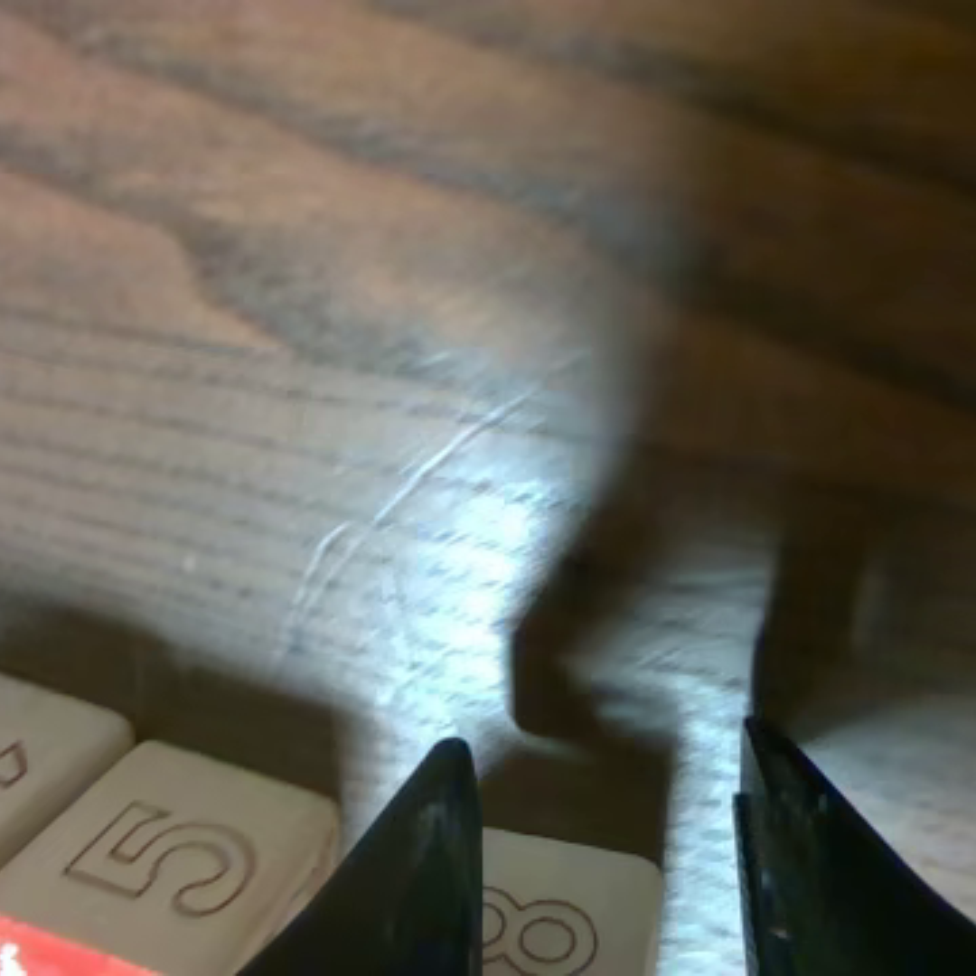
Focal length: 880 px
How far are the fingers' ends from the light-wood cube at (185,858)?
A) 28 cm B) 16 cm C) 5 cm D) 9 cm
C
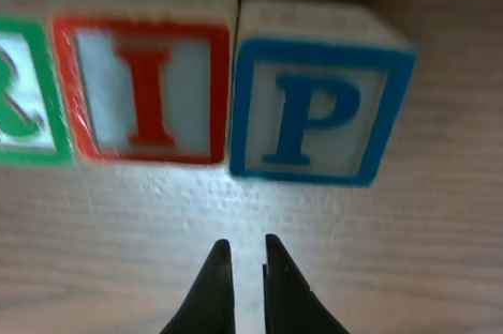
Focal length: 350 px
How far are the fingers' ends from the cube at (325,62)?
A) 13 cm B) 6 cm C) 3 cm
B
